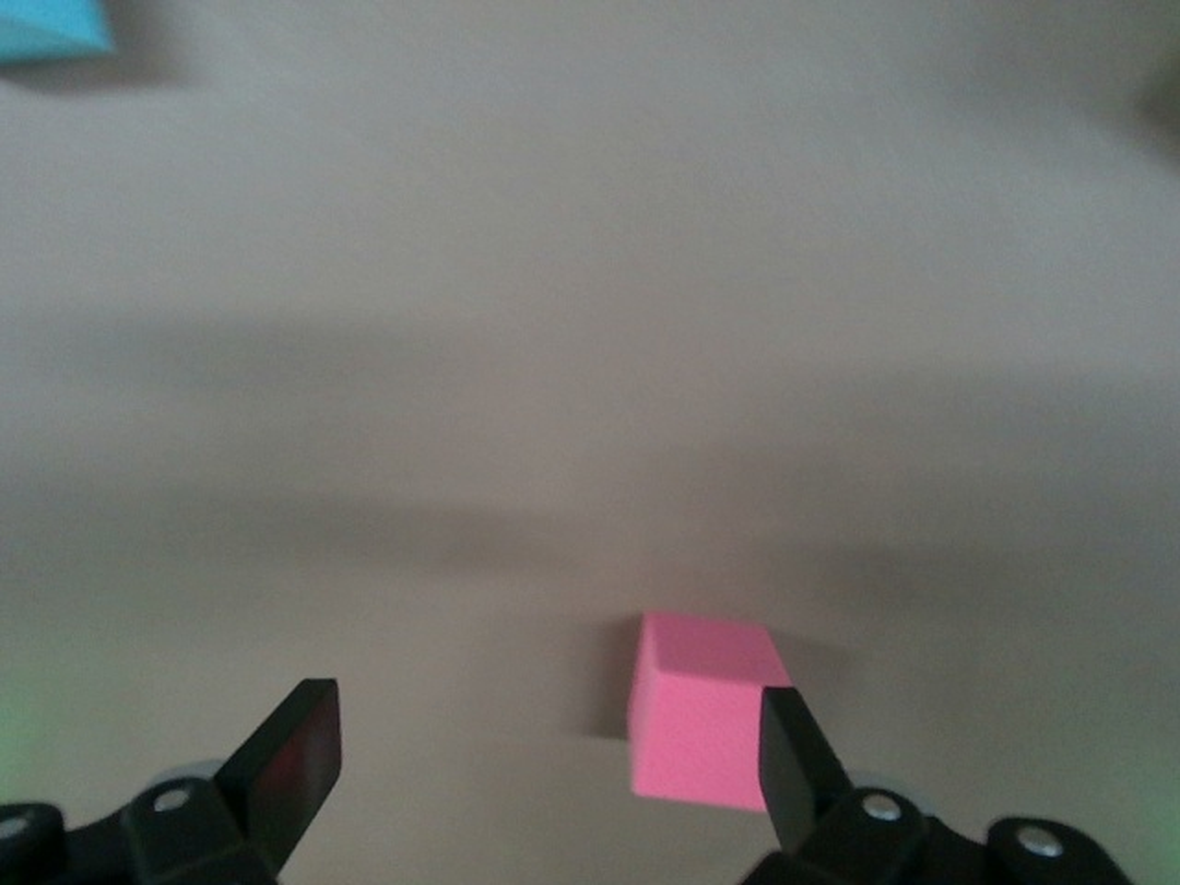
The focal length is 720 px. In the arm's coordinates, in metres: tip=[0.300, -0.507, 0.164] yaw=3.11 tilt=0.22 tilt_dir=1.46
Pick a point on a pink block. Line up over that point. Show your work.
Pink block: at (703, 672)
Going straight down, the gripper lands at: (579, 472)
Offset right in the image ≈ 0.052 m
Offset up in the image ≈ -0.072 m
Image right, in the arm's axes = (cos(yaw), sin(yaw)) = (cos(3.11), sin(3.11)) = (-1.000, 0.032)
Image up, in the arm's axes = (-sin(yaw), cos(yaw)) = (-0.032, -1.000)
Move = offset right * image right + offset up * image up = 0.052 * (-1.000, 0.032) + (-0.072) * (-0.032, -1.000) = (-0.050, 0.074) m
New position = tip + move = (0.300, -0.507) + (-0.050, 0.074) = (0.250, -0.433) m
Length of the move = sqrt((-0.050)^2 + 0.074^2) = 0.089 m
Lined up already (within 0.02 m)? 0.089 >= 0.02, so no
